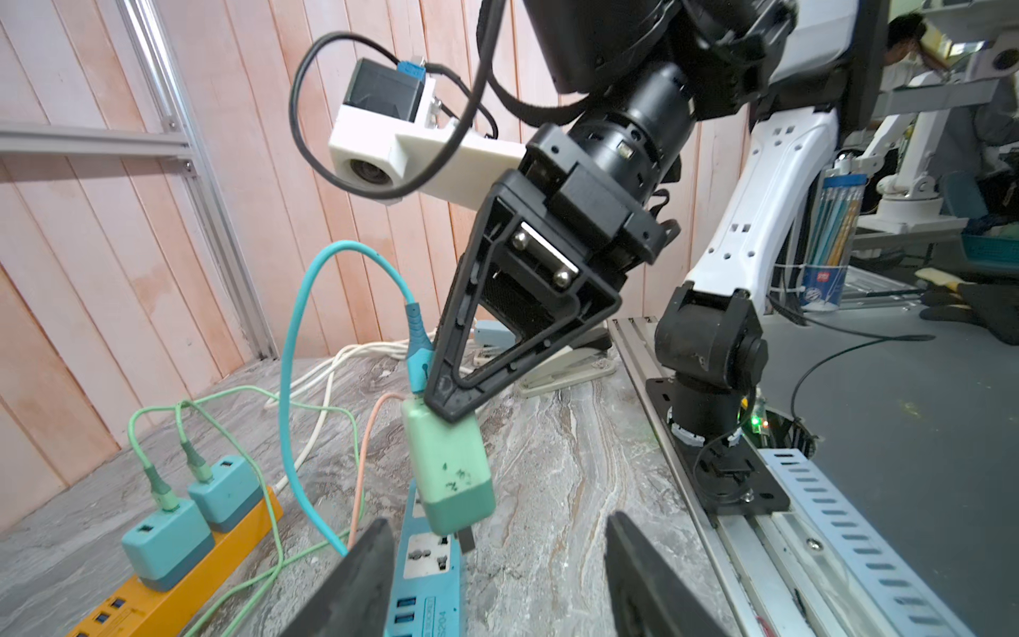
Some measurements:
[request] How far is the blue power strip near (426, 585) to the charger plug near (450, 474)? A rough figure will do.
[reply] 16cm
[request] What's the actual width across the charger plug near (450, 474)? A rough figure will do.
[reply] 3cm
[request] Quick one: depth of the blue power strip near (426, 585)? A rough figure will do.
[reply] 25cm
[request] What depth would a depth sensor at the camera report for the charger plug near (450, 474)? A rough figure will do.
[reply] 14cm
